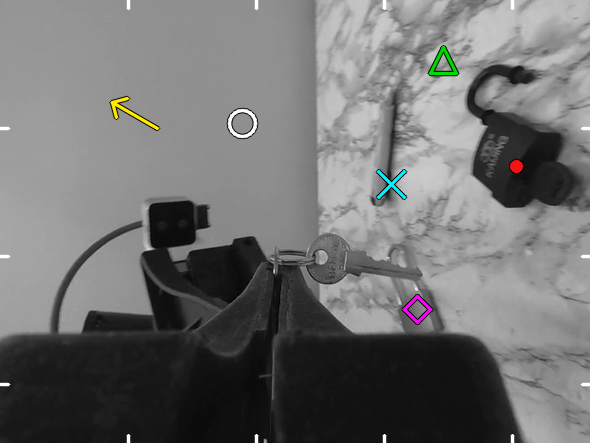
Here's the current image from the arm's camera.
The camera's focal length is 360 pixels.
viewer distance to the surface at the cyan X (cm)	45
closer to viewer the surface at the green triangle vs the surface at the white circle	surface at the green triangle
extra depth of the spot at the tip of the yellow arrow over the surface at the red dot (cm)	44
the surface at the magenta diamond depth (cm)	38
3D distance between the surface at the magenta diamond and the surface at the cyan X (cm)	16
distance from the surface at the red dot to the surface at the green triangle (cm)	17
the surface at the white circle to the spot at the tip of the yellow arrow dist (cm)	25
